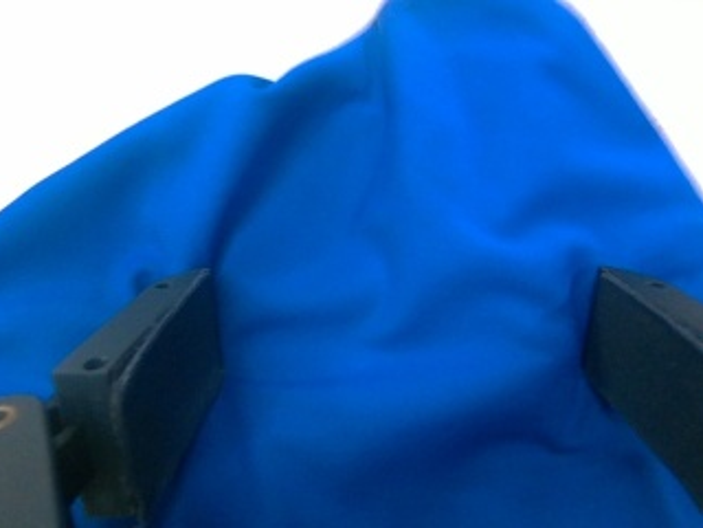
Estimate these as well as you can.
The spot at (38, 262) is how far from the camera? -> ~8.6 cm
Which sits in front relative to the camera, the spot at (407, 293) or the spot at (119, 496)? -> The spot at (119, 496)
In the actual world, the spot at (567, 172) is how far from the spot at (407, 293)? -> ~4.2 cm
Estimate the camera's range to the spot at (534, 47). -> ~10.2 cm
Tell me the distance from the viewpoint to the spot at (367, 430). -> ~8.3 cm
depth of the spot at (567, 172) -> ~9.6 cm
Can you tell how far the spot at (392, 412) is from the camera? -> ~8.4 cm
